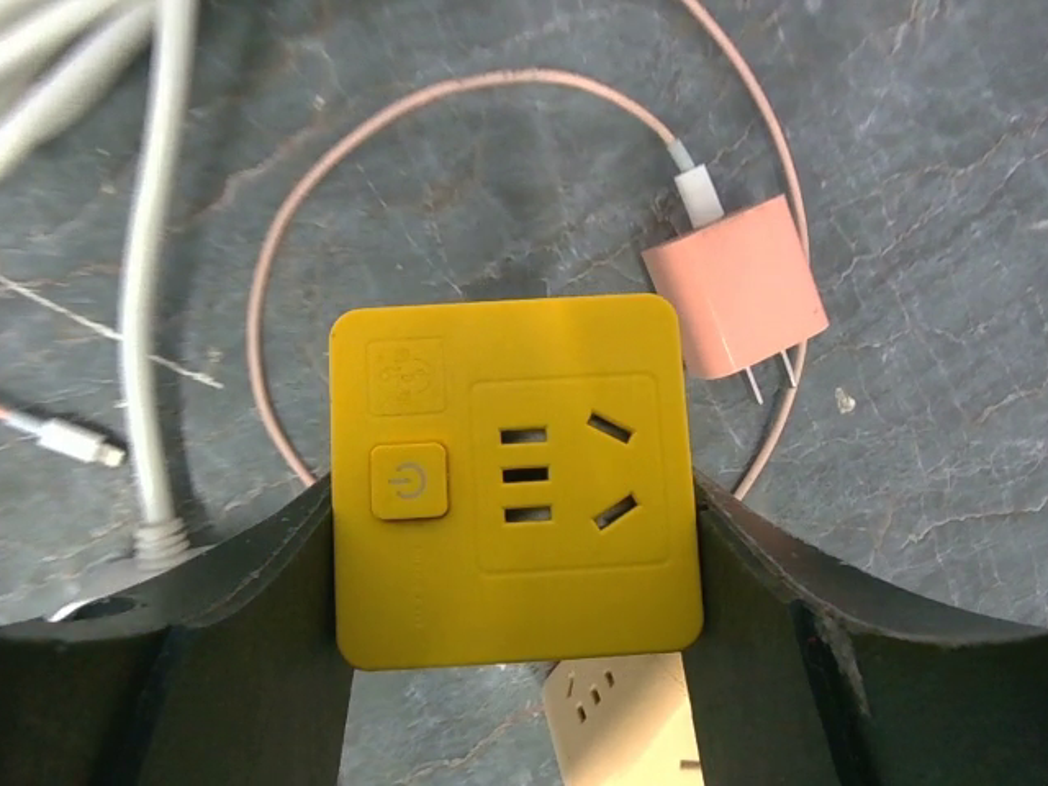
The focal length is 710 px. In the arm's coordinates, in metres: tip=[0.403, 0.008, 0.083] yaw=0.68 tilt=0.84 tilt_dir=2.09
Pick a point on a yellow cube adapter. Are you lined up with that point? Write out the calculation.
Yellow cube adapter: pixel (518, 393)
Going straight down, the gripper lands at: (521, 475)
Offset right in the image ≈ -0.006 m
Offset up in the image ≈ 0.019 m
Image right, in the arm's axes = (cos(yaw), sin(yaw)) = (cos(0.68), sin(0.68)) = (0.778, 0.629)
Image up, in the arm's axes = (-sin(yaw), cos(yaw)) = (-0.629, 0.778)
Move = offset right × image right + offset up × image up = -0.006 × (0.778, 0.629) + 0.019 × (-0.629, 0.778) = (-0.017, 0.011) m
Target = tip + move = (0.403, 0.008) + (-0.017, 0.011) = (0.386, 0.019) m
Length of the move = √((-0.017)² + 0.011²) = 0.02025 m
Lined up (within 0.02 m)? 0.02025 ≥ 0.02, so no
